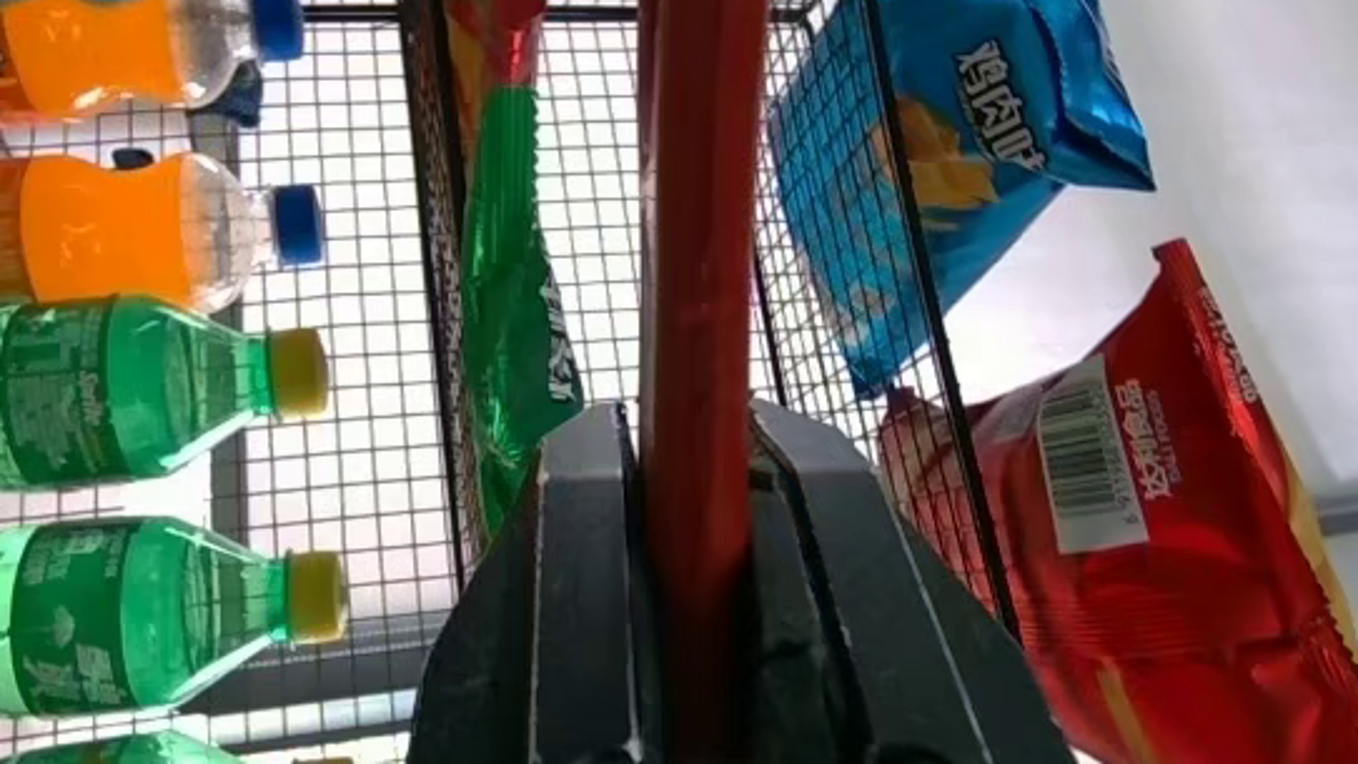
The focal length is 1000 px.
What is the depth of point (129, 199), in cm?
33.7
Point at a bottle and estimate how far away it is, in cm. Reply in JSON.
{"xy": [121, 387], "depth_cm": 29.8}
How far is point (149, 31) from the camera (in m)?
0.349
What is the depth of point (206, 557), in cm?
31.1
